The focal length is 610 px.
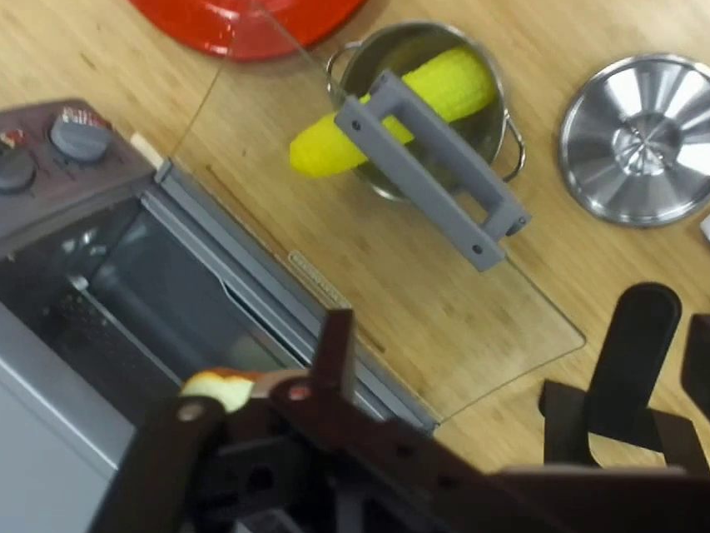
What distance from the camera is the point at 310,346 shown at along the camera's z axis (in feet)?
1.473

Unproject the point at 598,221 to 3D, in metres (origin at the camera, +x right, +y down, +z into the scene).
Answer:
(0.183, -0.034, 0.443)

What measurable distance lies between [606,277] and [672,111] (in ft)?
0.429

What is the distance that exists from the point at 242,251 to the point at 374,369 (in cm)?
14.3

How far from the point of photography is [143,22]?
0.513m

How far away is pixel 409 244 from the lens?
19.64 inches

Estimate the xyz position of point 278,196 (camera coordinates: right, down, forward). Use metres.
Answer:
(-0.064, -0.059, 0.522)

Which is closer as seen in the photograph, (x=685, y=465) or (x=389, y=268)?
(x=685, y=465)

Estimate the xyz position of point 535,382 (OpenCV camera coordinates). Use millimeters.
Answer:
(152, 98, 504)

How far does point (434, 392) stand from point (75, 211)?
0.315 meters

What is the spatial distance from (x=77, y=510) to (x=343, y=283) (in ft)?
0.836

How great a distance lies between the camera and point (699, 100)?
39.0 cm

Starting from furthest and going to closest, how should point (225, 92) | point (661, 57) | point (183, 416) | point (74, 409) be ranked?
point (225, 92) → point (661, 57) → point (74, 409) → point (183, 416)

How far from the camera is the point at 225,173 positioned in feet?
1.746

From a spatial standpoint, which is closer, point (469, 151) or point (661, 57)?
point (469, 151)

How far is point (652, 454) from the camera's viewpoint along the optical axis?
1.601 ft

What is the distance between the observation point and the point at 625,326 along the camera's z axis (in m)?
0.459

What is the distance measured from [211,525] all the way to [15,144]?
1.214 ft

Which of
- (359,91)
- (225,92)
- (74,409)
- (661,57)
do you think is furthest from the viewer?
(225,92)

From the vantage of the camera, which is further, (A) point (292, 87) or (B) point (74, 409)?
(A) point (292, 87)

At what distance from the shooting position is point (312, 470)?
113 mm

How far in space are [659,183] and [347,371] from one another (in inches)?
14.45

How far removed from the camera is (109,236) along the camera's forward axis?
492 mm
